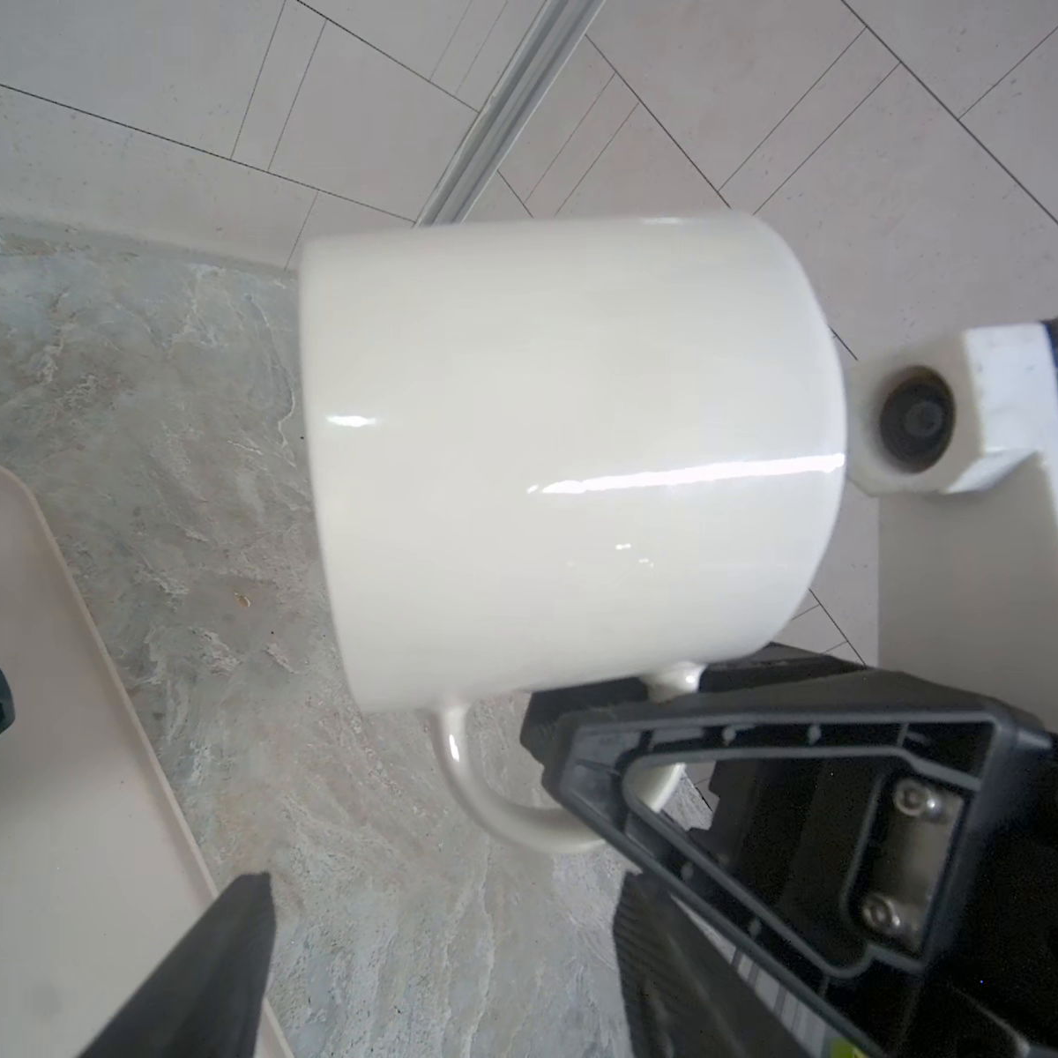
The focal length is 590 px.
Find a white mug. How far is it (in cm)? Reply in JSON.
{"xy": [576, 387], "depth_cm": 8.7}
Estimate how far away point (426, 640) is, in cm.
9.3
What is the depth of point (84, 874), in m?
0.253
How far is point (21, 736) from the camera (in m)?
0.266
